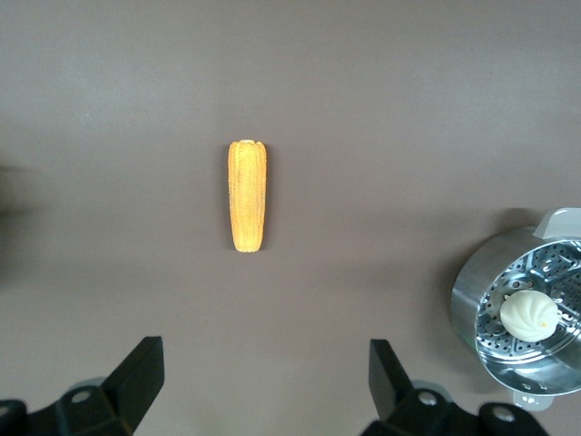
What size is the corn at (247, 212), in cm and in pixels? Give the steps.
True span ≈ 15.5 cm
Edges: (247, 140), (247, 252)
Span in pixels = 252 - 140 = 112 px
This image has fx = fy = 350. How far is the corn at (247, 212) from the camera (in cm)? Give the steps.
Depth = focal length · true span / span in pixels = 350 · 15.5 / 112 = 48.4 cm
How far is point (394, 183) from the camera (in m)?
0.52
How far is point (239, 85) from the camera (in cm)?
48.1
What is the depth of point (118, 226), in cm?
52.0
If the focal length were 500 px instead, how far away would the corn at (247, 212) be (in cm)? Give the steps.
Depth = focal length · true span / span in pixels = 500 · 15.5 / 112 = 69.2 cm
